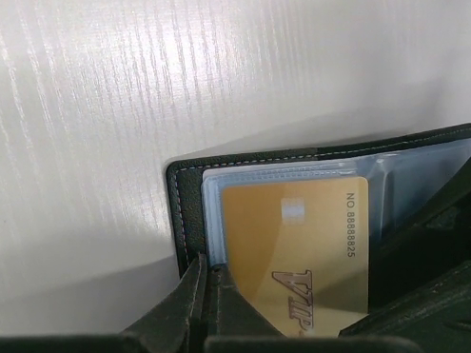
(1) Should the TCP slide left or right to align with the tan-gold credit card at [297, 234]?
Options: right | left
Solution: right
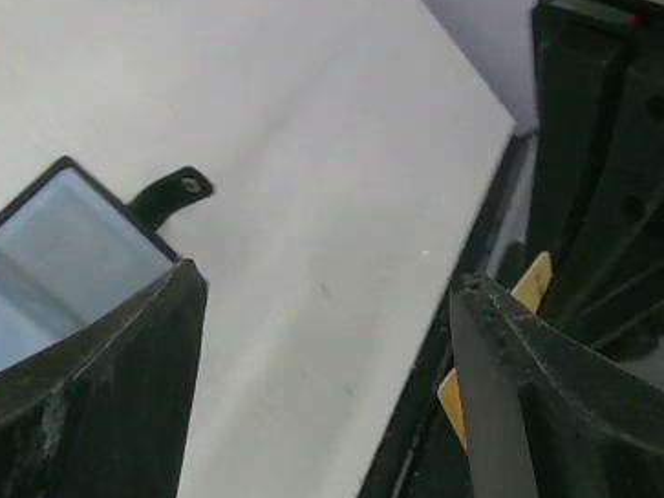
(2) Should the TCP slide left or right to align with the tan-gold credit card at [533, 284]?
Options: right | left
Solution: right
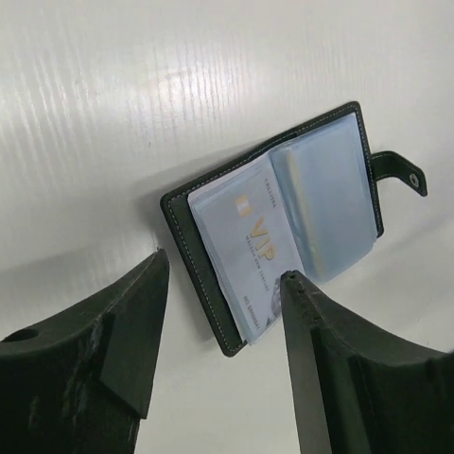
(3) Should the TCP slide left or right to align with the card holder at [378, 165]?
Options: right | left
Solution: right
